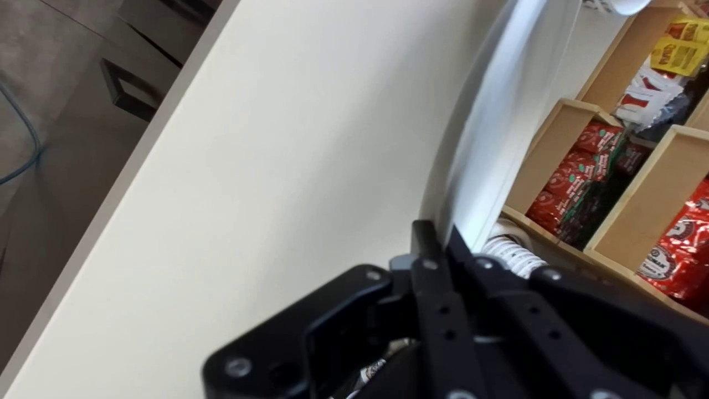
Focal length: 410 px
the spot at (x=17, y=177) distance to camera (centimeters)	96.8
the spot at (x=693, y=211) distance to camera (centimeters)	41.4
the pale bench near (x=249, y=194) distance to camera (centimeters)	34.6
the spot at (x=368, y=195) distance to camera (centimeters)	41.6
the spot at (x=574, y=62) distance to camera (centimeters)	51.2
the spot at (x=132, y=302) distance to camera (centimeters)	33.2
